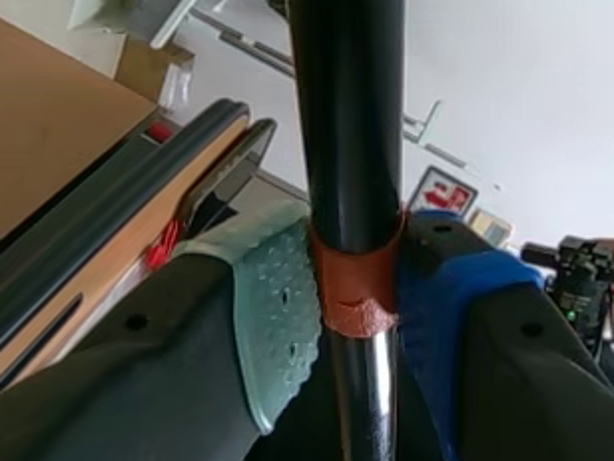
Compute the depth of the spot at <603, 110> in camera coordinates. around 7.0ft
Which is the closer of the two, the spot at <88, 190> or the spot at <575, 88>? the spot at <88, 190>
What's the z-distance of the spot at <553, 130> from the camera? around 7.2ft
Report the depth value at the spot at <411, 4>. around 7.2ft
